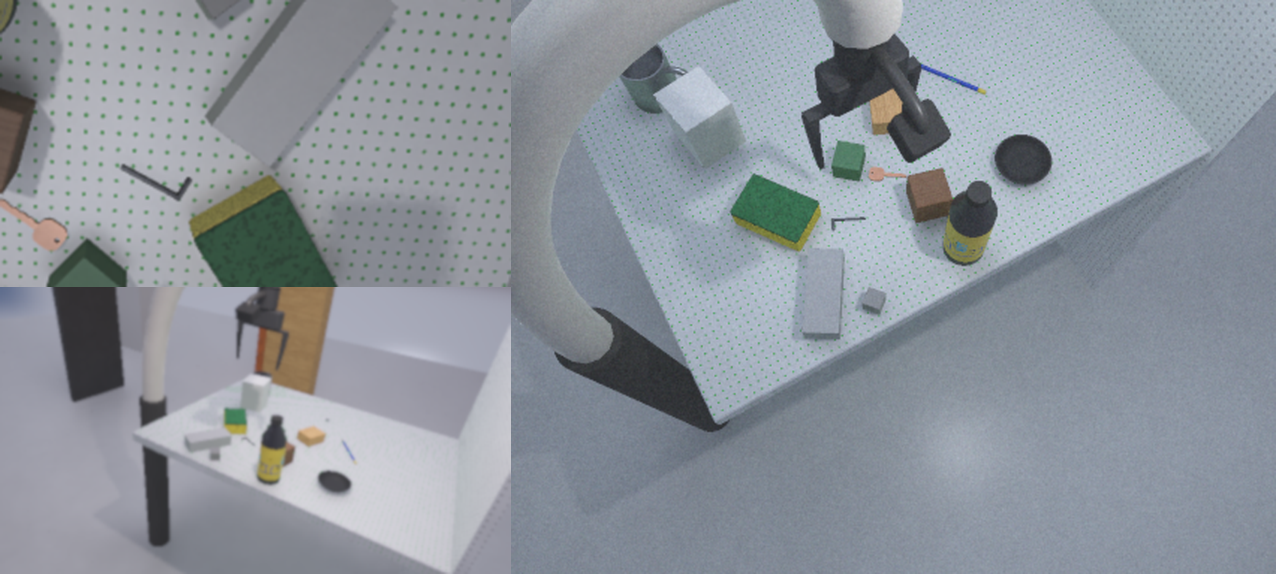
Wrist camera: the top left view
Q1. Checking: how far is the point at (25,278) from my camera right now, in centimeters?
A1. About 36.7 cm

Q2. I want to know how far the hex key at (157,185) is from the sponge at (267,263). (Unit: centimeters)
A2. About 9.4 cm

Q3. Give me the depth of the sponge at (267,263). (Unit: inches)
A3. About 14.4 in

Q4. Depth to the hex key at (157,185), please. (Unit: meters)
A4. About 0.370 m

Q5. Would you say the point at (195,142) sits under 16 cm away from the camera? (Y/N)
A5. N

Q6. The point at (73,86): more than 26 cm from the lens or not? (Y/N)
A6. Y

